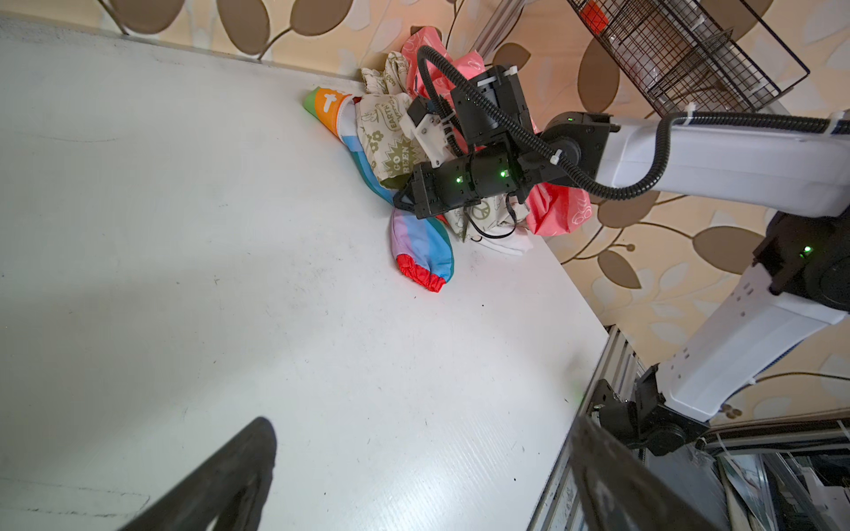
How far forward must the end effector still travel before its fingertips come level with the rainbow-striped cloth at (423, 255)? 33.9 cm
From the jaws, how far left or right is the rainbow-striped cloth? Right: 0.4 cm
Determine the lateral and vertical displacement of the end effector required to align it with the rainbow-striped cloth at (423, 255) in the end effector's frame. Right: 0.4 cm / down: 9.9 cm
